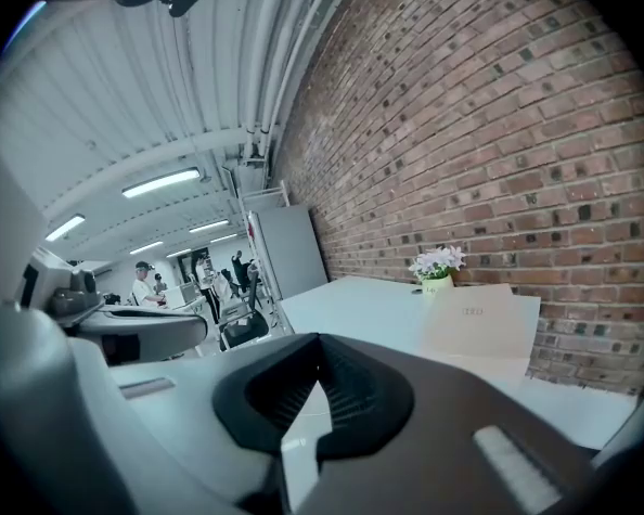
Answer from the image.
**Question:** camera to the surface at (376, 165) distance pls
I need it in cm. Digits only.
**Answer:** 76

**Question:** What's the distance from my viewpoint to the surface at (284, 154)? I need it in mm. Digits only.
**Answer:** 1920

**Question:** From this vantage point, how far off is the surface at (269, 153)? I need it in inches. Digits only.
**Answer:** 92

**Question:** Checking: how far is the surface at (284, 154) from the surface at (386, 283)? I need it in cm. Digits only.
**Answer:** 202

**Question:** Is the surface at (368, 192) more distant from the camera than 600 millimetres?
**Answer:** Yes.

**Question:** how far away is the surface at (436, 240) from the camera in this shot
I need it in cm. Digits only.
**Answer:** 61

